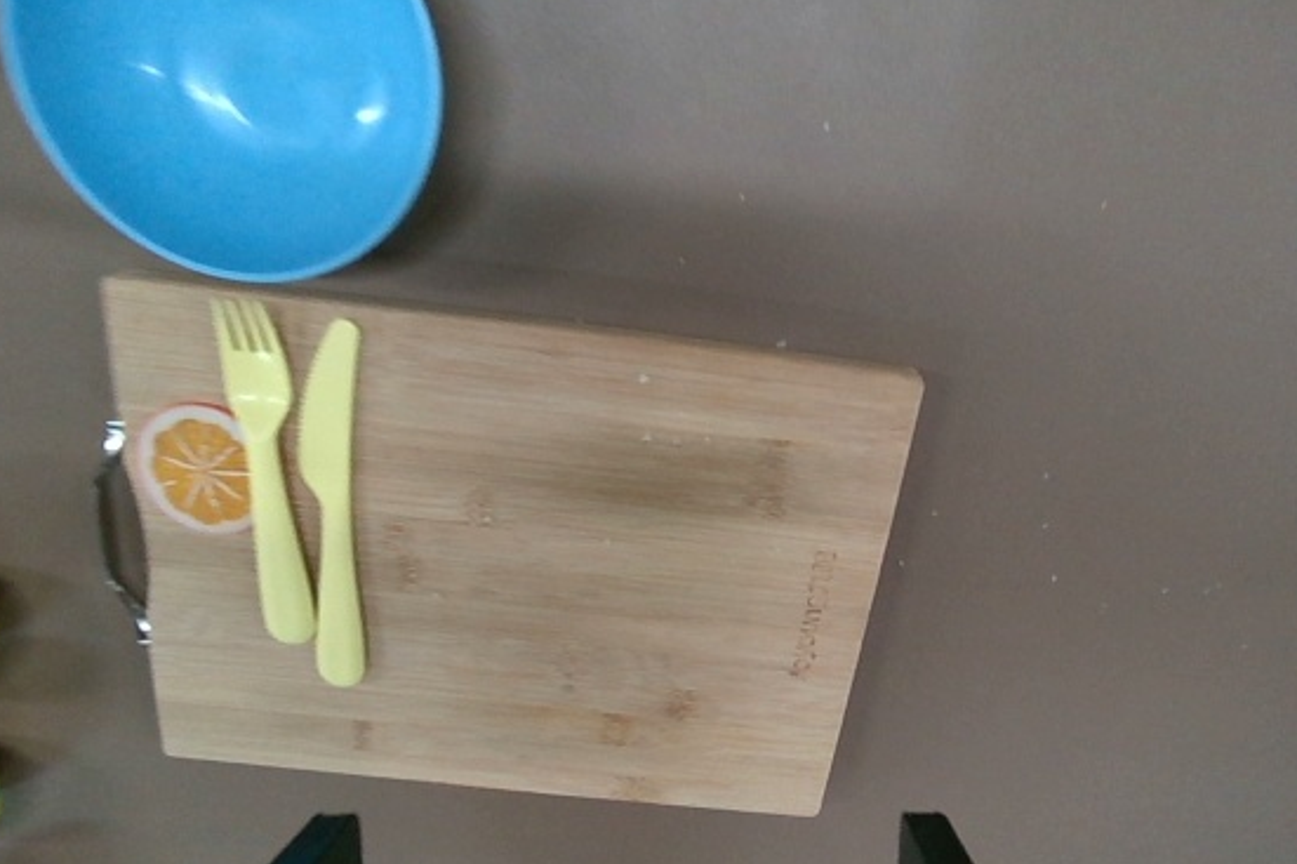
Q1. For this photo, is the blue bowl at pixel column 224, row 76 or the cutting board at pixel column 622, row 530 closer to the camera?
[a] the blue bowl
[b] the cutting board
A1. a

